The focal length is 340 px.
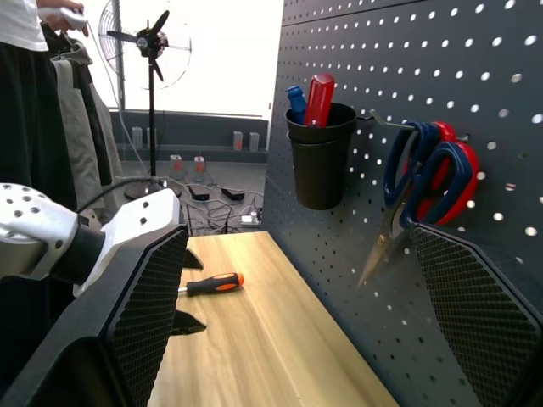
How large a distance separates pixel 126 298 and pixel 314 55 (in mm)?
492

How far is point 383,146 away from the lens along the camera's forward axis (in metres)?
0.35

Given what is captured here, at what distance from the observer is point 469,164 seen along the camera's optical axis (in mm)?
224

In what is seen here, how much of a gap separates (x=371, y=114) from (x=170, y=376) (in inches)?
14.14

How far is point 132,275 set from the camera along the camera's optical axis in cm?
7.0

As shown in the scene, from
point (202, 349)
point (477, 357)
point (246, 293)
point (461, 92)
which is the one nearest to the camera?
point (477, 357)

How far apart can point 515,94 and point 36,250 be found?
0.35 m

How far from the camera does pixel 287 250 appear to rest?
625mm

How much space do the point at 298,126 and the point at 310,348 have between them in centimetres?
26.8

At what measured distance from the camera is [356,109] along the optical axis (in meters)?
0.39

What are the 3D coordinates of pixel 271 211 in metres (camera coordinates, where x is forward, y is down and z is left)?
(0.691, 0.017, -0.010)

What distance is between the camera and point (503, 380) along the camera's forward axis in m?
0.07

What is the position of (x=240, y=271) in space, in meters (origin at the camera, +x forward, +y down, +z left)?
(0.558, 0.114, 0.045)

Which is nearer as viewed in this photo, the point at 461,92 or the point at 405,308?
the point at 461,92

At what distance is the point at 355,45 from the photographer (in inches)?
15.25

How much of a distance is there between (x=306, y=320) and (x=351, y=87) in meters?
0.31

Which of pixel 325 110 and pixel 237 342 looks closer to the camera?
pixel 325 110

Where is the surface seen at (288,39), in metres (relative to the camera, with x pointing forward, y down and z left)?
(0.580, -0.286, -0.036)

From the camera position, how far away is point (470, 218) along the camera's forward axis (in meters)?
0.26

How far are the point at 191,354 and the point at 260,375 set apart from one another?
3.34 inches

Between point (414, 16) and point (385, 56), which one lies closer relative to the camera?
point (414, 16)

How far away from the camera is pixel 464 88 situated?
0.26 m

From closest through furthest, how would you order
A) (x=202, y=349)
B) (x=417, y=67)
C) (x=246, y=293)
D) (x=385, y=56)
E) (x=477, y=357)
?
1. (x=477, y=357)
2. (x=417, y=67)
3. (x=385, y=56)
4. (x=202, y=349)
5. (x=246, y=293)
